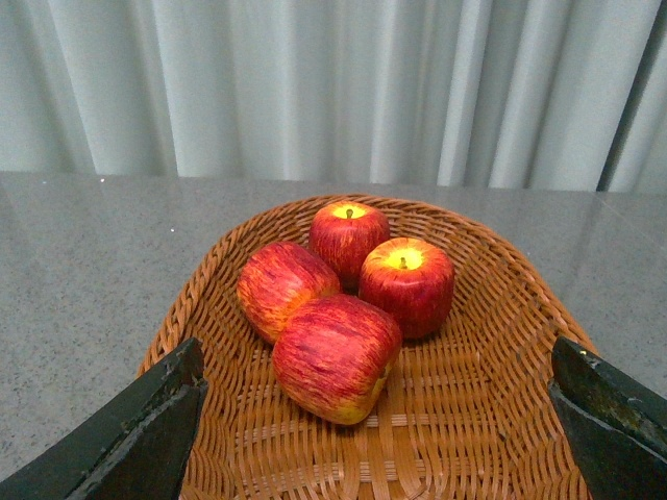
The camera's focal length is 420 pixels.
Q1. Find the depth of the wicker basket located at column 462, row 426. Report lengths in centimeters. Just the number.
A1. 24.5

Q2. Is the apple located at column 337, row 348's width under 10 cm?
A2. Yes.

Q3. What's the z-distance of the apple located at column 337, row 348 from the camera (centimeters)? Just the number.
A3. 21.7

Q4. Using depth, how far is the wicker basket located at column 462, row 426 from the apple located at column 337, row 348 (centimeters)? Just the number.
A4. 9.5

